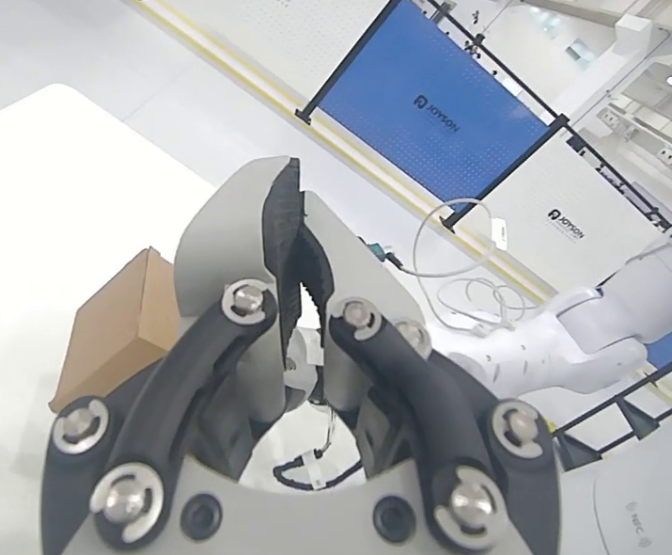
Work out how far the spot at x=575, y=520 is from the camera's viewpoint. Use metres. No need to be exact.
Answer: The spot at x=575, y=520 has a depth from the camera of 0.49m.
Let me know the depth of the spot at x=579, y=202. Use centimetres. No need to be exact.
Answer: The spot at x=579, y=202 sits 357cm from the camera.
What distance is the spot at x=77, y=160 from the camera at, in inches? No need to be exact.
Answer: The camera is separated from the spot at x=77, y=160 by 22in.
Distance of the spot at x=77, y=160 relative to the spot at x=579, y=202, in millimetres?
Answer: The vector from the spot at x=579, y=202 to the spot at x=77, y=160 has a length of 3788mm.
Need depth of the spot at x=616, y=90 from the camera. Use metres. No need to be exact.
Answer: The camera sees the spot at x=616, y=90 at a depth of 5.13m.
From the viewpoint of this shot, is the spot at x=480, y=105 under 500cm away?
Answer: yes
